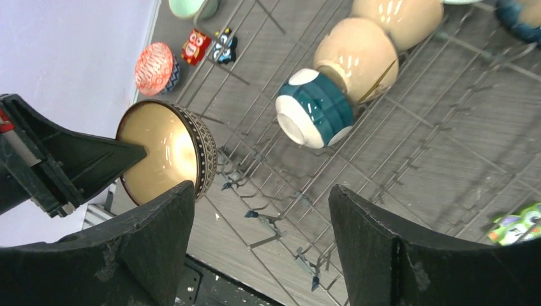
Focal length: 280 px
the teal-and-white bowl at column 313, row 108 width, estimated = 0.102m
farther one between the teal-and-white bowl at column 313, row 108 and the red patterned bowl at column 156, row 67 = the red patterned bowl
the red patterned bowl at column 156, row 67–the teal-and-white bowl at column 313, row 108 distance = 0.411m
